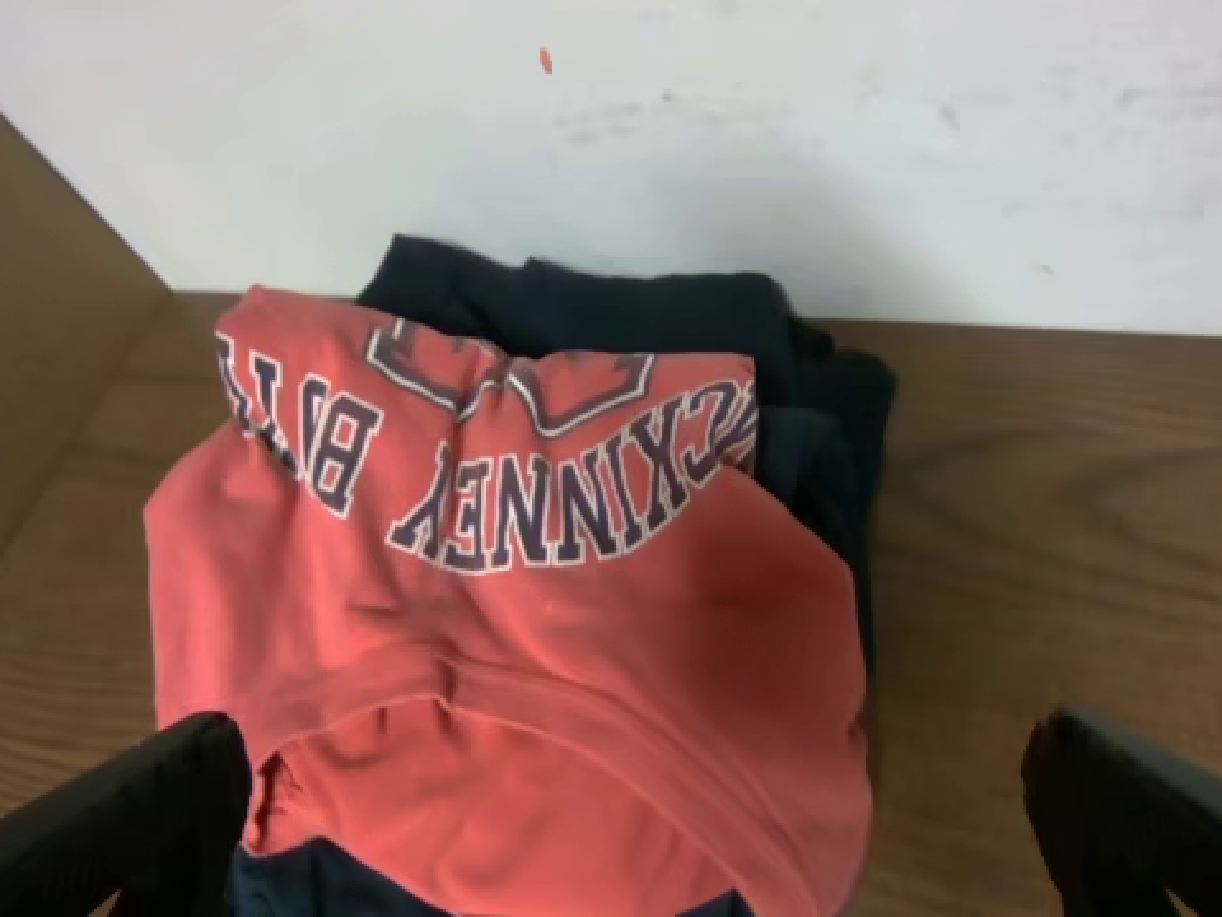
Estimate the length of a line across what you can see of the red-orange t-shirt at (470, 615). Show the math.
True span: about 25.4 cm
Edge pixels: (150, 570), (861, 671)
Span in the image = sqrt((861 - 150)^2 + (671 - 570)^2) = 718 px
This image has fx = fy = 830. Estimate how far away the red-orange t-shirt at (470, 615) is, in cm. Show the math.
Depth = focal length * true span / span in the image = 830 * 25.4 / 718 = 29.4 cm
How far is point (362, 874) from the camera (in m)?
0.293
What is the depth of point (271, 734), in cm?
27.3
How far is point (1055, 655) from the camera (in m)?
0.357
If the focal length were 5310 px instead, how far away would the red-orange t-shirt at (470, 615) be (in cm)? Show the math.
Depth = focal length * true span / span in the image = 5310 * 25.4 / 718 = 187.8 cm
